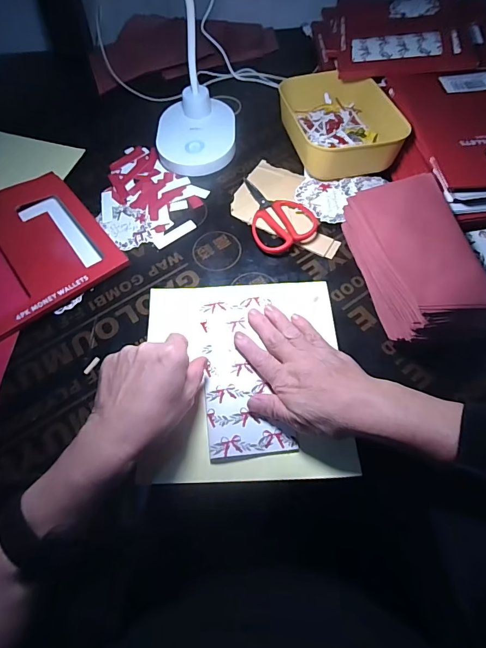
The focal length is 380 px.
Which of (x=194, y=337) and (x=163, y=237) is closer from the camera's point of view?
(x=194, y=337)

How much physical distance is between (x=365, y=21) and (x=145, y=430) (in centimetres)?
67.7

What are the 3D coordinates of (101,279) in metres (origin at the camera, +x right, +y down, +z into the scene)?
(-0.175, -0.055, 0.456)

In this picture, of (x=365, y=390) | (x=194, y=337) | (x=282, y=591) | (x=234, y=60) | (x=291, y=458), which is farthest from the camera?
(x=234, y=60)

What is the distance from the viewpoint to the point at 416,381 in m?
0.40

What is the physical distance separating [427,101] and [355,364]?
1.321 feet

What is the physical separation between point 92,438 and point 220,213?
0.33 m

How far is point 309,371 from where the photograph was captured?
1.211 feet

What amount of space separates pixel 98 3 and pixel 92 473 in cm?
81.5

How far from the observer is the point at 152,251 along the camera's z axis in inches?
19.03

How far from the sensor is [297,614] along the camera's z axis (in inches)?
20.31

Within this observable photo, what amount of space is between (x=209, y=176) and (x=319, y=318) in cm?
27.3

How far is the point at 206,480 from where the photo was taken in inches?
14.44

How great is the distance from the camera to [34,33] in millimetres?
677

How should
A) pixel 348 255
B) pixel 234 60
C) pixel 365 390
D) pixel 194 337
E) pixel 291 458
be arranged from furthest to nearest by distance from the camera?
pixel 234 60 > pixel 348 255 > pixel 194 337 > pixel 291 458 > pixel 365 390

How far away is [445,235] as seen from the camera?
0.41 meters

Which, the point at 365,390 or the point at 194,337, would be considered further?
the point at 194,337

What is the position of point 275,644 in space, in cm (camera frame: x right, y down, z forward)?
(4.0, 40.2, 50.5)

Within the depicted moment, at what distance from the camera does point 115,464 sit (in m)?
0.29

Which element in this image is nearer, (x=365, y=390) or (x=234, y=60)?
(x=365, y=390)

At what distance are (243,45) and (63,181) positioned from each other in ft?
1.40

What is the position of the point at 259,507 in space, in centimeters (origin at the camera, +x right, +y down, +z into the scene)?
(2.2, 26.3, 56.3)

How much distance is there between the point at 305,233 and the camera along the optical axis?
1.546 ft
